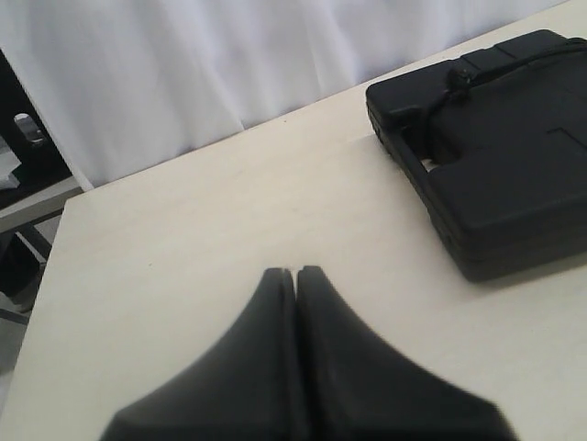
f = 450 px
- Estimate how far from the lens pixel (481, 197) is.
- 321 millimeters
- pixel (262, 222) vs pixel (83, 66), which is further away
- pixel (83, 66)
- When you look at this picture and think about how far things are from the camera, which would you say is nearer, pixel (113, 163) or pixel (388, 292)?
- pixel (388, 292)
- Can you tell how far pixel (137, 218) is from the camera?
- 554 millimeters
- In three-dimensional space, how far apart are pixel (113, 163) and pixel (270, 189)?
- 265 millimeters
- From where this photo was taken, how far away is pixel (270, 189)?
- 519 millimeters
